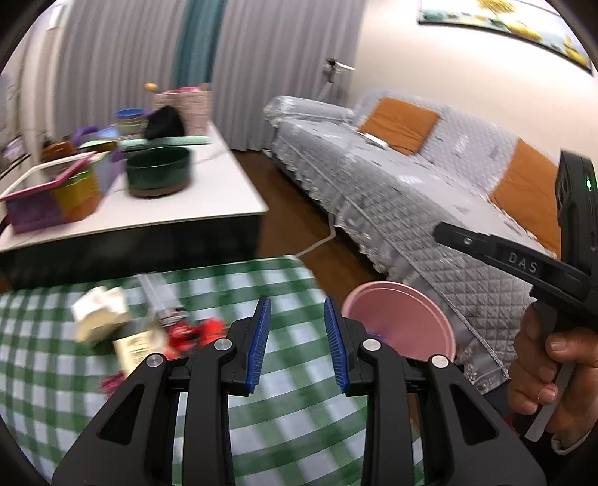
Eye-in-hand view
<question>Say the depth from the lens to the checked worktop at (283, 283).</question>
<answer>0.374 metres</answer>
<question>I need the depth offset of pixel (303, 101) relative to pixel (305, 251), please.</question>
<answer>0.537 metres</answer>
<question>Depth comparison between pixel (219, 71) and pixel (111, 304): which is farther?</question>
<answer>pixel (219, 71)</answer>
